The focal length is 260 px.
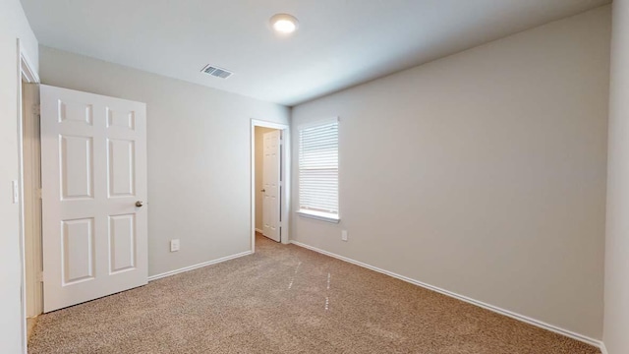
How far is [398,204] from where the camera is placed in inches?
119

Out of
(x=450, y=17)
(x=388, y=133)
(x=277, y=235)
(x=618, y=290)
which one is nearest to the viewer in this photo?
(x=618, y=290)

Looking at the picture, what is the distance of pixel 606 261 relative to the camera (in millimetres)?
1774

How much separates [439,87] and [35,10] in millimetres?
3399

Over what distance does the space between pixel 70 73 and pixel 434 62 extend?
362 centimetres

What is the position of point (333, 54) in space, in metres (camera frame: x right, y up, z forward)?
(0.19, 1.21, 2.55)

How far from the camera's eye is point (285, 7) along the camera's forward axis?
1833mm

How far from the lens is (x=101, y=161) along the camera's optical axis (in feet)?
8.31

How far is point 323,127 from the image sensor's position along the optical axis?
3.91 metres

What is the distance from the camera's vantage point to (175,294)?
2.63 metres

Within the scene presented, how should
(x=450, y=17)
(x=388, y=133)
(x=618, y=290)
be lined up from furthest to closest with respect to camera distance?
1. (x=388, y=133)
2. (x=450, y=17)
3. (x=618, y=290)

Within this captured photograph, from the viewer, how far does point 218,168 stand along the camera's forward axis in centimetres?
359

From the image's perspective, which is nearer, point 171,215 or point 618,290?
point 618,290

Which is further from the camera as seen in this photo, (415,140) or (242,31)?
(415,140)

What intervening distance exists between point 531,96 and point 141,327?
3.66m

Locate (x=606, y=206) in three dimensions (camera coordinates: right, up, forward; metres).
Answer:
(2.04, -0.21, 1.80)

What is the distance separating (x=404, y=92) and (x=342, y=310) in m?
2.37

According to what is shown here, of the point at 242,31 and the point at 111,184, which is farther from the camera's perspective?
the point at 111,184

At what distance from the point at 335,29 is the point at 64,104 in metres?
2.51

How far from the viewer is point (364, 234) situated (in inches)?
133

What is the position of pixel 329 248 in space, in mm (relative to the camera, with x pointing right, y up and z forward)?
(226, -1056, 3828)

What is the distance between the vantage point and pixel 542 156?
207 centimetres

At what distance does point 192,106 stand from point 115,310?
2323 millimetres
